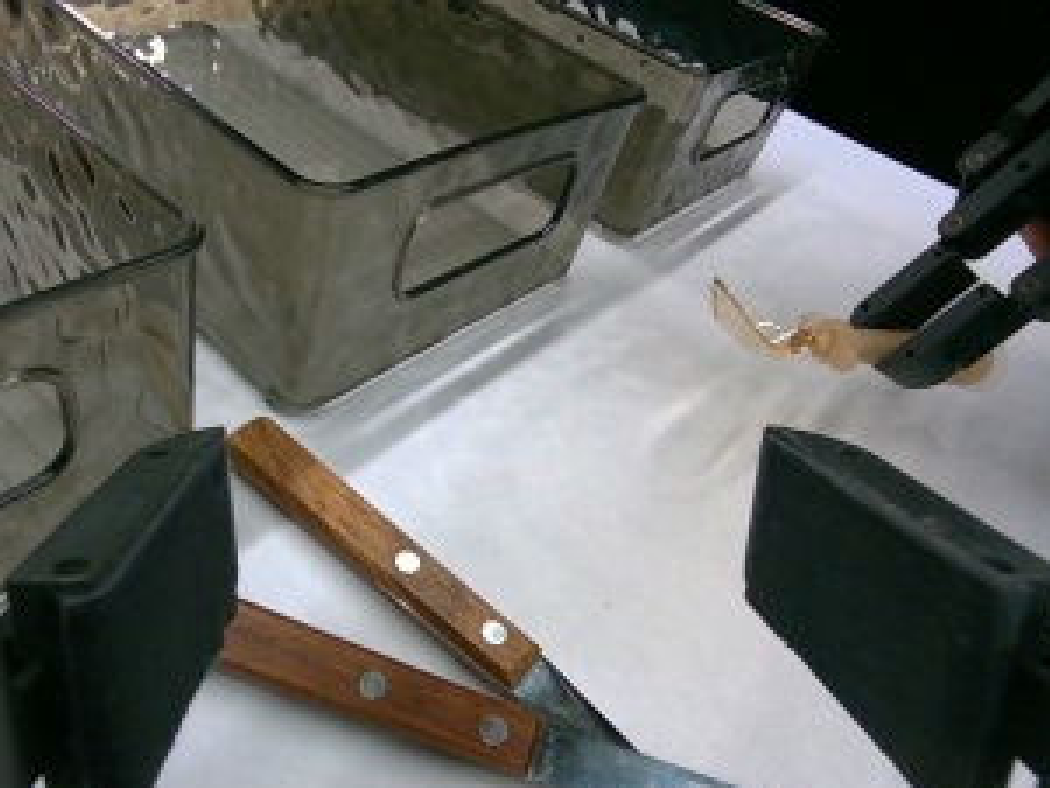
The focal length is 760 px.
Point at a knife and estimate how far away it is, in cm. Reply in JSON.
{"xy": [281, 656], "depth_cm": 16.2}
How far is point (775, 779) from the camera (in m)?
0.178
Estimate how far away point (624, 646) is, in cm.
19.5
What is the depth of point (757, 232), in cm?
38.1
